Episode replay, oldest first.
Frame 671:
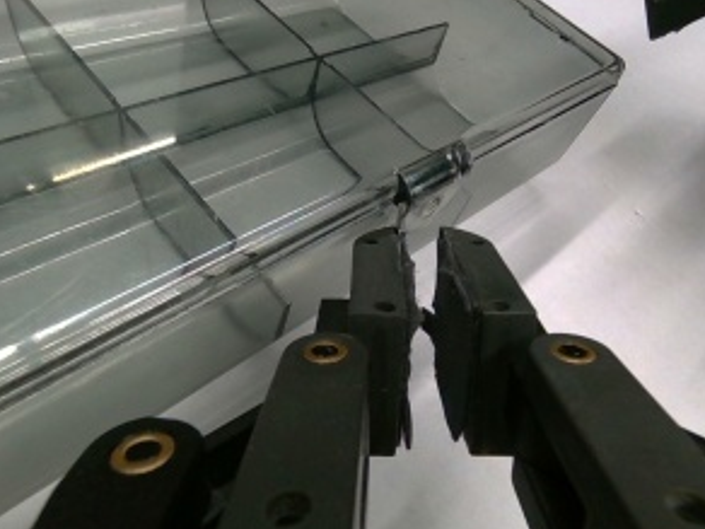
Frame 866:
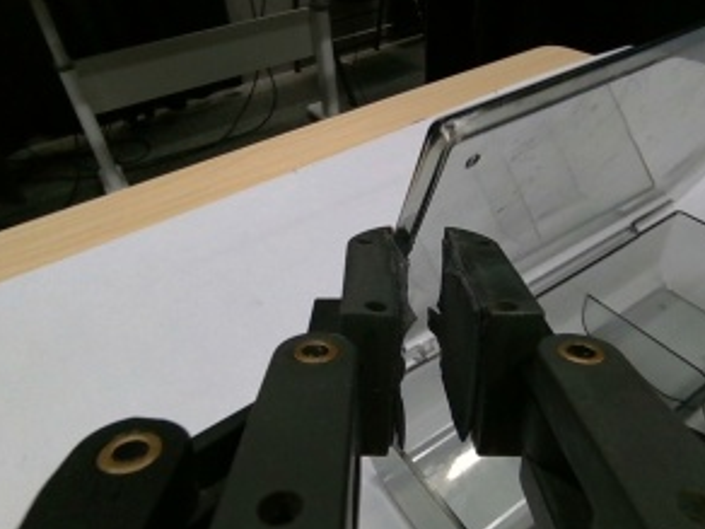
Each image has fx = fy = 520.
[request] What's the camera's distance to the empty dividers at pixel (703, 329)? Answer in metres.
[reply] 0.240
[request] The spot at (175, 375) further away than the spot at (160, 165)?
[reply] no
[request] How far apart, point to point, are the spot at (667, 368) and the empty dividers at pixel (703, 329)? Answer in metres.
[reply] 0.051
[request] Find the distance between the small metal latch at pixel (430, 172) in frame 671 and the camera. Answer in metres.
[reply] 0.092
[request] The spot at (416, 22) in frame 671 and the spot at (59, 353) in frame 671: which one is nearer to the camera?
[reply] spot at (59, 353) in frame 671
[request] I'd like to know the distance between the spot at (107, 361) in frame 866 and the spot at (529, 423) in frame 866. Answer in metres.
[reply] 0.239
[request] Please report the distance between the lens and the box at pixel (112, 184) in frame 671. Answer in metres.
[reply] 0.136
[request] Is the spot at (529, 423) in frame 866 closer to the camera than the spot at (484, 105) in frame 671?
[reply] yes
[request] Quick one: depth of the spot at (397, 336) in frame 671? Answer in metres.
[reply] 0.072
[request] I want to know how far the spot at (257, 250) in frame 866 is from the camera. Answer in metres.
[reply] 0.317
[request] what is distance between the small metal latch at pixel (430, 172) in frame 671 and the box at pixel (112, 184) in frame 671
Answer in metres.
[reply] 0.087
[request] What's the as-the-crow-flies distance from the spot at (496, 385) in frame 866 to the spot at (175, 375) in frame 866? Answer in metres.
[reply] 0.209
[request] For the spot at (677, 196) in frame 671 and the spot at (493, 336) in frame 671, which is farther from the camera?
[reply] spot at (677, 196) in frame 671
